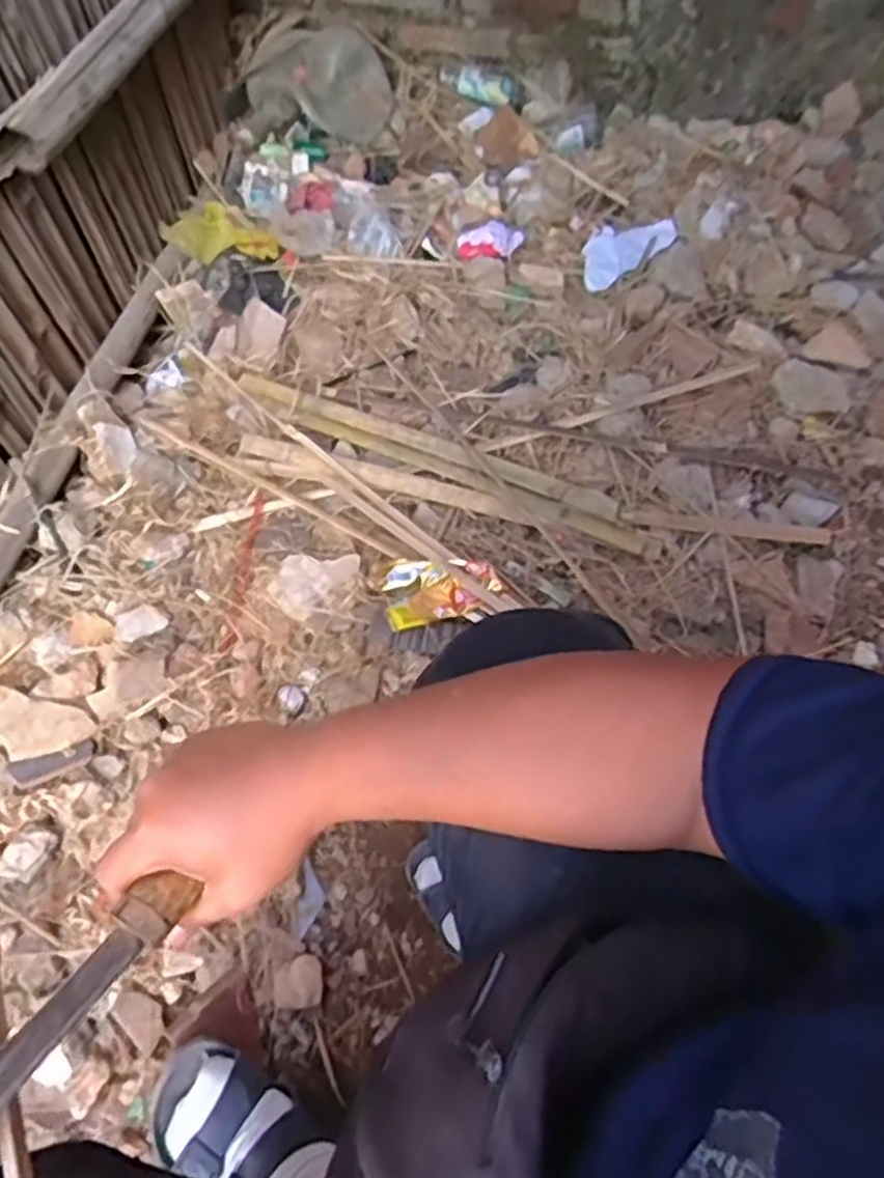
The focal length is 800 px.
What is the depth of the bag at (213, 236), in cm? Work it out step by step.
Endpoints: (159, 223), (283, 250)
Physical span ≈ 20.4 cm
Apparent span = sqrt((283 - 159)^2 + (250 - 223)^2) = 127 px
Distance from the camera = focal length * physical span / apparent span = 800 * 20.4 / 127 = 128.5 cm
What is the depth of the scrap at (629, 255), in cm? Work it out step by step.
Endpoints: (583, 281), (672, 220)
Physical span ≈ 17.1 cm
Apparent span = sqrt((672 - 583)^2 + (281 - 220)^2) = 108 px
Distance from the camera = focal length * physical span / apparent span = 800 * 17.1 / 108 = 126.7 cm
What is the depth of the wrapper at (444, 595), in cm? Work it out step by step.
Endpoints: (387, 600), (502, 582)
Physical span ≈ 14.1 cm
Apparent span = sqrt((502 - 387)^2 + (600 - 582)^2) = 116 px
Distance from the camera = focal length * physical span / apparent span = 800 * 14.1 / 116 = 97.2 cm
